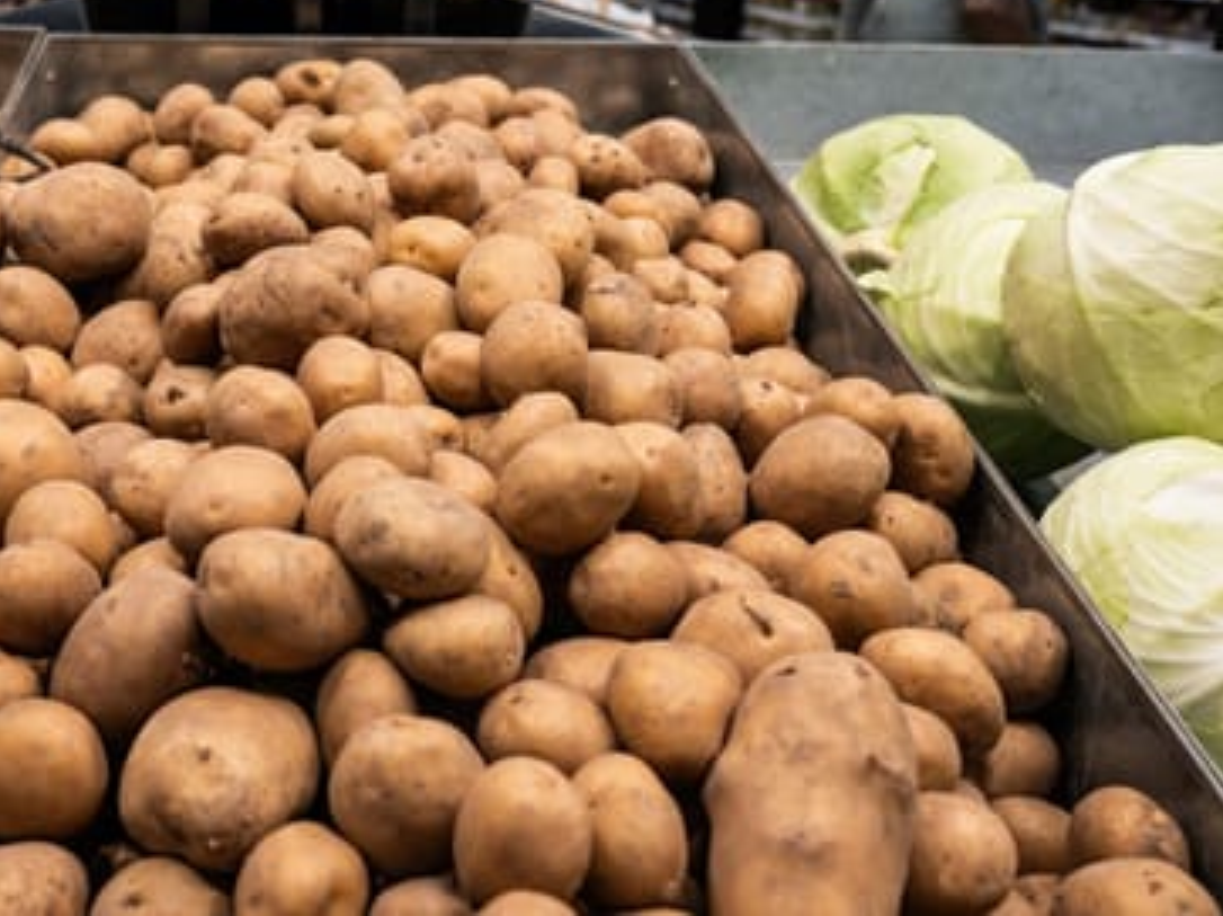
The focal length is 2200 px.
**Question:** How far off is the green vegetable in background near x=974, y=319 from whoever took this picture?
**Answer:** Roughly 138.8cm.

